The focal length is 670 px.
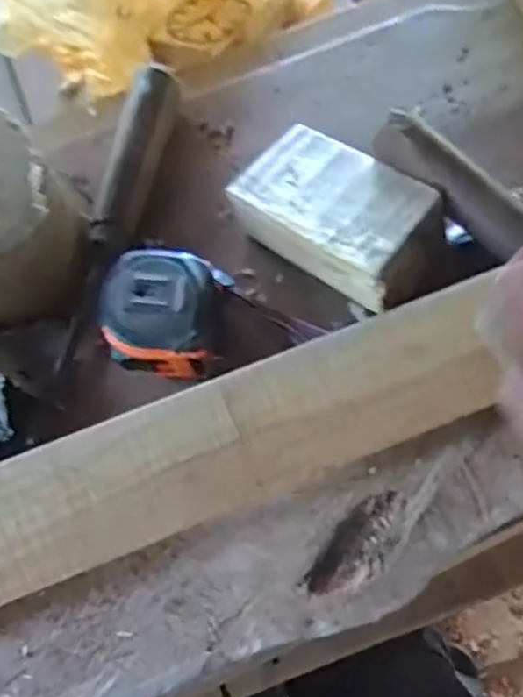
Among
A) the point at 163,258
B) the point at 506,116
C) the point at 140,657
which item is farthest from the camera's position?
the point at 506,116

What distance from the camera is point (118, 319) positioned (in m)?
0.374

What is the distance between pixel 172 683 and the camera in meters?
0.306

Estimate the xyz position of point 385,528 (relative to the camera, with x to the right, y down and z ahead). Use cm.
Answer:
(6.4, 9.4, 33.3)

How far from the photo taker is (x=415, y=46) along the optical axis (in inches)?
19.30

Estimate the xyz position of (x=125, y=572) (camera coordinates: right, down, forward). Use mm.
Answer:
(-68, 113, 330)

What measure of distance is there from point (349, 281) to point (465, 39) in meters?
0.226

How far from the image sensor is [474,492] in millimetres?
328

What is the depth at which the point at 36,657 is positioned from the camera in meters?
0.320

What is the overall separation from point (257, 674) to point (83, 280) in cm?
27.0

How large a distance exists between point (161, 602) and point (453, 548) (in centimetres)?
14.9

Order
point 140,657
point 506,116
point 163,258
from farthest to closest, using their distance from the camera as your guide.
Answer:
point 506,116
point 163,258
point 140,657

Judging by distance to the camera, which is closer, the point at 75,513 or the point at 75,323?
the point at 75,513

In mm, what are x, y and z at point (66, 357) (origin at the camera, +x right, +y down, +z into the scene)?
(-109, 9, 405)

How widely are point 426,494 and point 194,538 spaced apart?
122 millimetres

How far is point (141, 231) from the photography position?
0.441 m

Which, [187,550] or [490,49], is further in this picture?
[490,49]

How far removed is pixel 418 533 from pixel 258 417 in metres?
0.099

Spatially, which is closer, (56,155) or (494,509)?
(494,509)

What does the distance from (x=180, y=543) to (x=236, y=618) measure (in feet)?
0.157

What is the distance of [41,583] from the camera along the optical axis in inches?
12.57

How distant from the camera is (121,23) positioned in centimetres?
56.4

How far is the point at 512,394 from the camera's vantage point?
316mm
